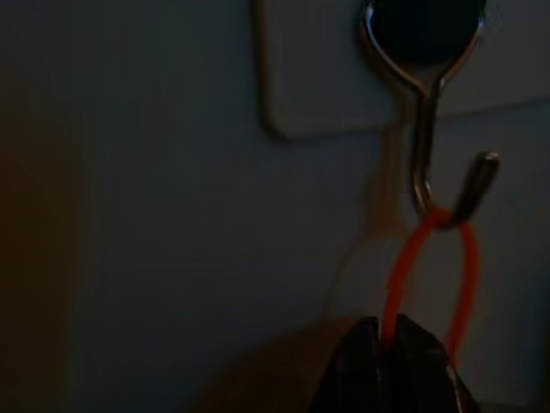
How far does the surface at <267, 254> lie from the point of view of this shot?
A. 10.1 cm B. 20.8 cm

A

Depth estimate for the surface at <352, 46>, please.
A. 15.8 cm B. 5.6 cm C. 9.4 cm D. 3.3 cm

C

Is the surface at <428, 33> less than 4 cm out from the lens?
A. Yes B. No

B

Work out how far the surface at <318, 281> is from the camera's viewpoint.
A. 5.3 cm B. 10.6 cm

B

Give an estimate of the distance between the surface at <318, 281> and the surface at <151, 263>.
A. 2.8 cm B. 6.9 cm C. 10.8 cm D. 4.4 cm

A

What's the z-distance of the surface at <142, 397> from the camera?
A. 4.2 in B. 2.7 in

A

